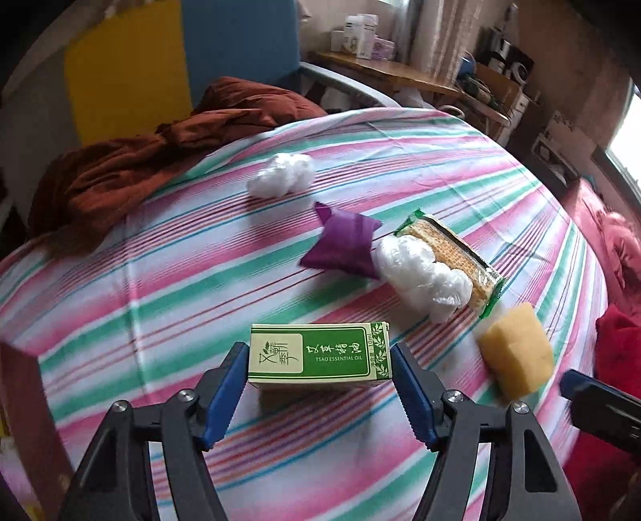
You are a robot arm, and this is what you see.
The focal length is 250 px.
Q1. Please determine how far apart point [409, 239] and point [280, 285] are. Report lengths in inches. A rough figure will do. Use a full sentence.
A1. The distance separating point [409, 239] and point [280, 285] is roughly 4 inches.

Q2. Looking at this photo, what's the depth of point [296, 390], in inches? A rough figure will do. Use a full sentence.
A2. In this image, the depth of point [296, 390] is roughly 5 inches.

Q3. Report the depth value at point [280, 285]. Report lengths in inches. A rough figure will do. Use a full sentence.
A3. The distance from the camera to point [280, 285] comes out to 7 inches.

Q4. Of point [510, 231] and point [352, 406], is the latter farther from the camera? (yes/no)
A4. no

Q5. What is the depth value of point [450, 310], in inches? A rough figure will do. Use a full sentence.
A5. Point [450, 310] is at a depth of 6 inches.

Q6. Not the pixel distance, the real one: how far is point [312, 368] from point [352, 406], in inches? A rough figure will do. Use a full sentence.
A6. Point [312, 368] and point [352, 406] sit about 2 inches from each other.

